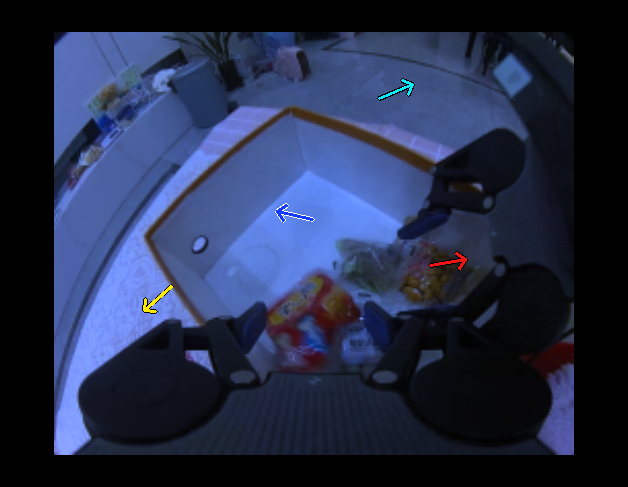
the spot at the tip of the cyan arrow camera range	1.090 m
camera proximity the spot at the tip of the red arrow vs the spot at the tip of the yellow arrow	the spot at the tip of the red arrow
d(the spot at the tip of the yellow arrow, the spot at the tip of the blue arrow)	0.235 m
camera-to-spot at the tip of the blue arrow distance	0.302 m
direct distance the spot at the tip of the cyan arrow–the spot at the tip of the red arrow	1.382 m
